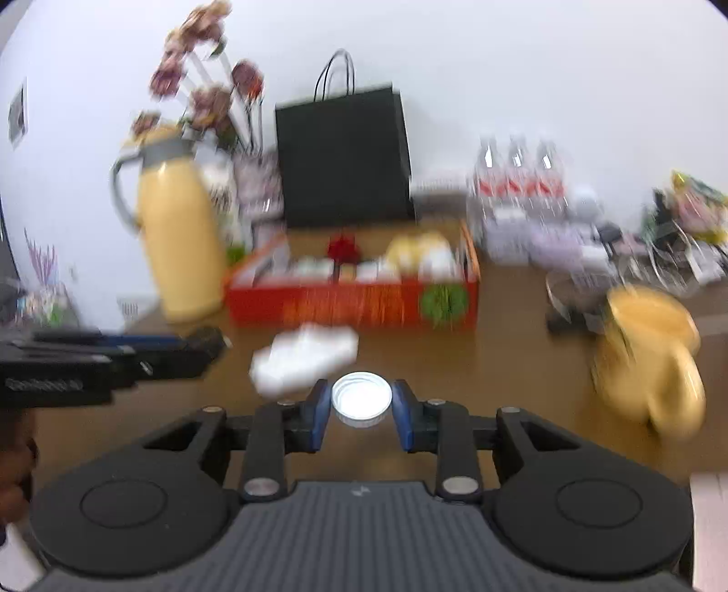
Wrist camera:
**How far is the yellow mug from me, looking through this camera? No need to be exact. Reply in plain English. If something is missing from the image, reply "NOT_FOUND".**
In camera coordinates, the yellow mug has a depth of 20 centimeters.

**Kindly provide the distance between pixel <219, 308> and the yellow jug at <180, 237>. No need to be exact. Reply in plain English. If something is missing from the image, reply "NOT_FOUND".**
The distance from pixel <219, 308> to the yellow jug at <180, 237> is 13 centimeters.

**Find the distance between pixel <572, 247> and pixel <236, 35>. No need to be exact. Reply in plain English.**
Between pixel <572, 247> and pixel <236, 35>, the distance is 87 centimeters.

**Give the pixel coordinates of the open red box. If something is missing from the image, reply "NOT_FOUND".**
<355, 303>

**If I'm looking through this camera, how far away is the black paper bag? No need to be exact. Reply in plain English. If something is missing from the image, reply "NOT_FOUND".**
The black paper bag is at a depth of 59 centimeters.

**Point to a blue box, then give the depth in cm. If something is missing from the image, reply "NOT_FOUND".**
NOT_FOUND

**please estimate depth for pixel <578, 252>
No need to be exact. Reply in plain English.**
Pixel <578, 252> lies at roughly 49 centimeters from the camera.

